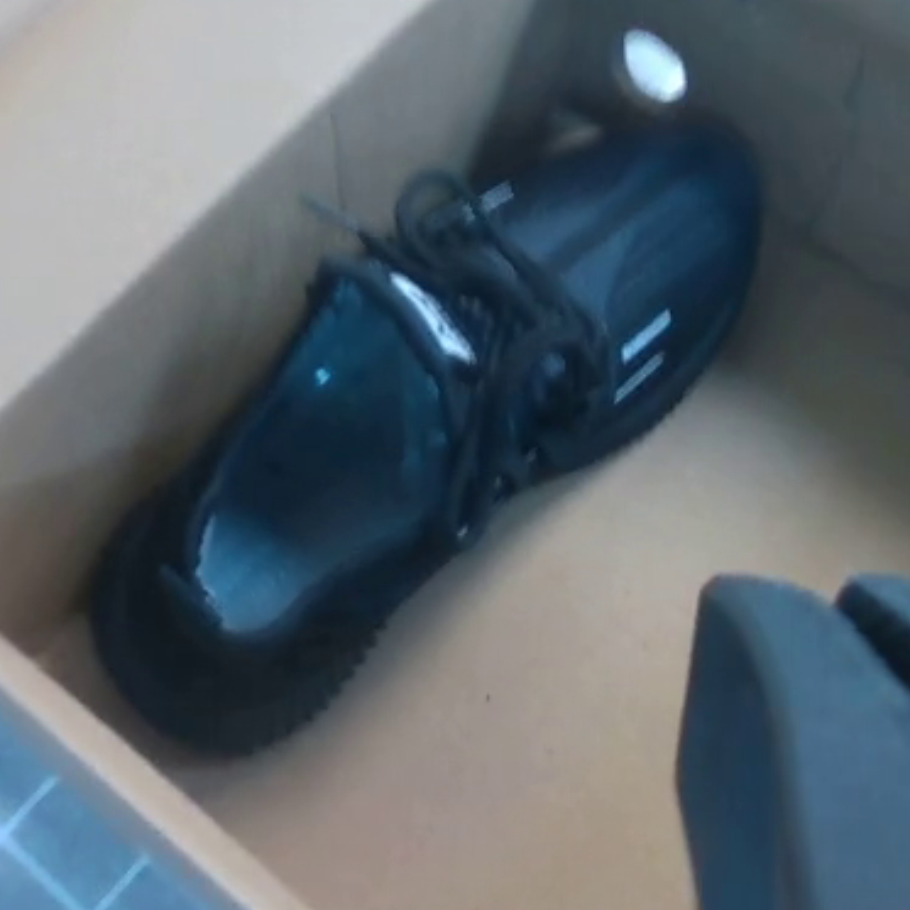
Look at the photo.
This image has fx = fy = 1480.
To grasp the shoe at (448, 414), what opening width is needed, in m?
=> I'd say 0.091 m.
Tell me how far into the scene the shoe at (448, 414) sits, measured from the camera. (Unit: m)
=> The shoe at (448, 414) sits about 0.430 m away.
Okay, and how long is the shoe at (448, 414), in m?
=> About 0.270 m.
